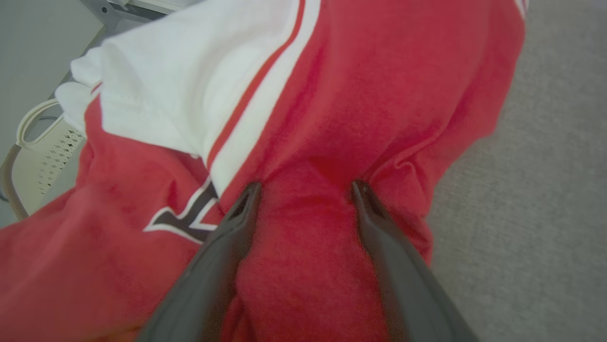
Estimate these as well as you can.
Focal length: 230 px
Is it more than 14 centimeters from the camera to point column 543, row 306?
No
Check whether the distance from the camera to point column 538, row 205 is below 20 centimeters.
Yes
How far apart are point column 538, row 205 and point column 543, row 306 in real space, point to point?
It's about 3.4 centimeters.
